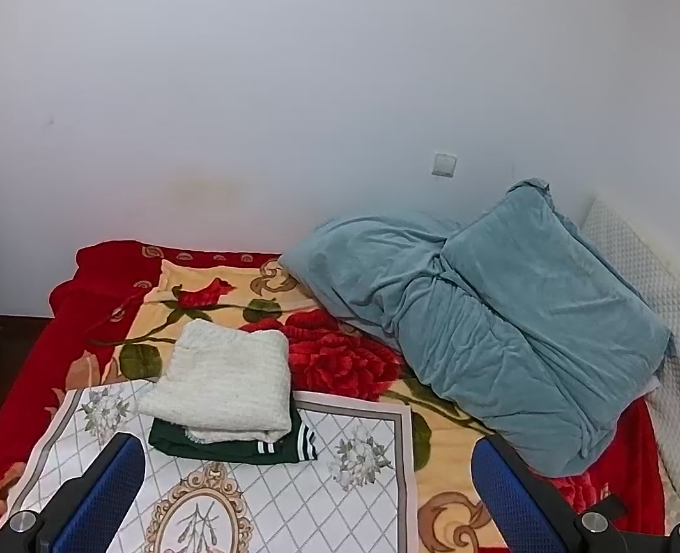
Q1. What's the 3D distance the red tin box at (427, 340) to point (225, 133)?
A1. I don't see the red tin box anywhere in the frame.

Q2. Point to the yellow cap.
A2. I can't find the yellow cap in this picture.

Q3. Give me the range from the camera to the rumpled teal quilt at (496, 331).
A3. ~100.4 centimetres

